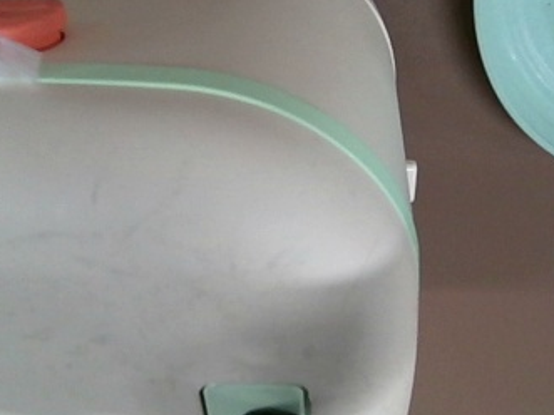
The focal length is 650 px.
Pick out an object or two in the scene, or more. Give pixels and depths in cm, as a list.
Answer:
- button (226, 404): 15.4 cm

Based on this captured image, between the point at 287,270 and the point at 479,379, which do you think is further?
the point at 479,379

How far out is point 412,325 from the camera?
157 millimetres

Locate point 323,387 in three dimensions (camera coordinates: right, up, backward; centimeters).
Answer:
(1.1, -4.2, -15.0)

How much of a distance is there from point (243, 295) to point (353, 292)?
24 mm

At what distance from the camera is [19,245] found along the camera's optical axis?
5.31 inches

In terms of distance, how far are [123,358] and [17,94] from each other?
6.2 centimetres

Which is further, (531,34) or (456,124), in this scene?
(456,124)

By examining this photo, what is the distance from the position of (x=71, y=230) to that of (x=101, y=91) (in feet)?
0.099

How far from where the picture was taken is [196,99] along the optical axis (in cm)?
13.8

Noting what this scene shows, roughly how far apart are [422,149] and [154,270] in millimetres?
211

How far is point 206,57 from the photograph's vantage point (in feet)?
0.495

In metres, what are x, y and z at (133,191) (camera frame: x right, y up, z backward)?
(-0.028, 0.003, -0.130)

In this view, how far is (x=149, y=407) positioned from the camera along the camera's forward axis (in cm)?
15.8

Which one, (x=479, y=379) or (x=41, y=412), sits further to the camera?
(x=479, y=379)

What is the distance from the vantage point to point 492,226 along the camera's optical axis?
341 millimetres

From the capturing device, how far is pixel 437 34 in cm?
27.8

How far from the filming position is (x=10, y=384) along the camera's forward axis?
0.519ft
